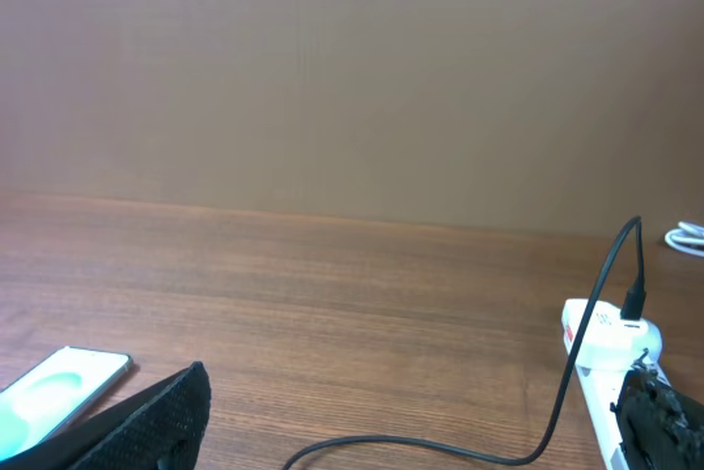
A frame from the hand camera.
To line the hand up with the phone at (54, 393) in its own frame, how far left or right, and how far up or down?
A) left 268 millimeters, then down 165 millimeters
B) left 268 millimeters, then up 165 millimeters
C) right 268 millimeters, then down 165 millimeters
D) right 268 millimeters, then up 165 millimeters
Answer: A
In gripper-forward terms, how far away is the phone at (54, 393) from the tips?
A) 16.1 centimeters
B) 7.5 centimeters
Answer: A
